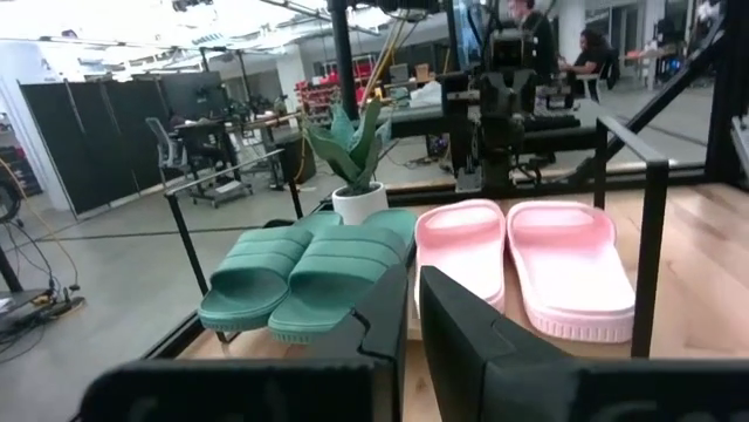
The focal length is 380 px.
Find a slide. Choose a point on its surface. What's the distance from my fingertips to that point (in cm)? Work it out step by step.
Where the fingertips would meet: at (412, 282), depth: about 11.0 cm
Slide: at (578, 293), depth: about 31.3 cm
Ahead = object depth - fingertip depth = 31.3 - 11.0 = 20.3 cm
Right of the fingertips: about 15.7 cm
Down from the fingertips: about 4.6 cm
Distance = sqrt(ahead^2 + right^2 + down^2) = sqrt(20.3^2 + 15.7^2 + 4.6^2) = 26.1 cm
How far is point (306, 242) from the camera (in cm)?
42.4
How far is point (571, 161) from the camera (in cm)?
86.7
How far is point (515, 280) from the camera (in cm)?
37.8
